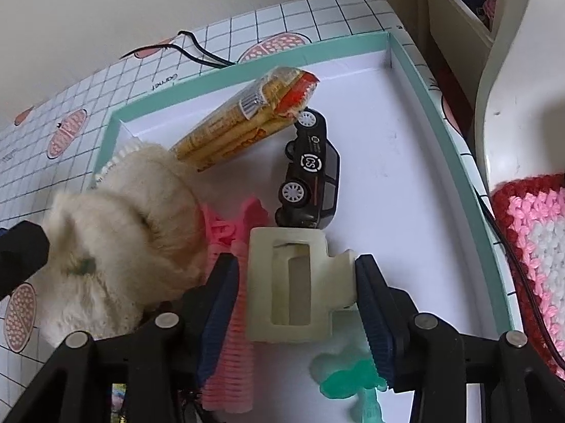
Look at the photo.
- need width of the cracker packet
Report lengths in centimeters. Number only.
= 2.5
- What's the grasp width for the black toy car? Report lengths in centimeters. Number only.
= 2.6
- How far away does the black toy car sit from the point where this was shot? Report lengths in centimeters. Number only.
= 14.4
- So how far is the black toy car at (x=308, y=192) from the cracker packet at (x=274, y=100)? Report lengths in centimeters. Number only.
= 4.5
